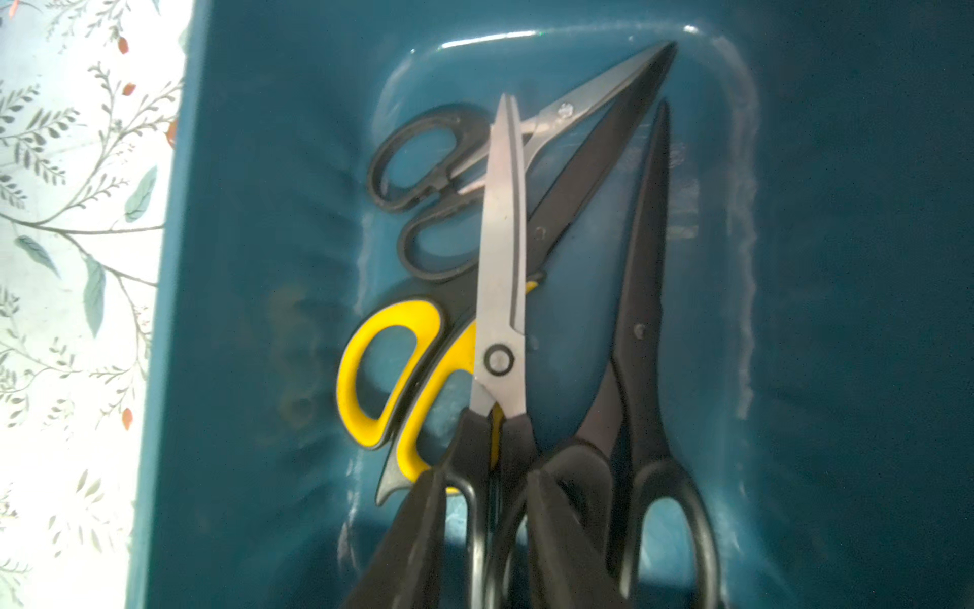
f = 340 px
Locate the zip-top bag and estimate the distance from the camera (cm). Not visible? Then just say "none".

none

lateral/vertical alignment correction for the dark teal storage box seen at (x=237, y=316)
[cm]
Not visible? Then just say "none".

Left by 7.2 centimetres and up by 4.0 centimetres.

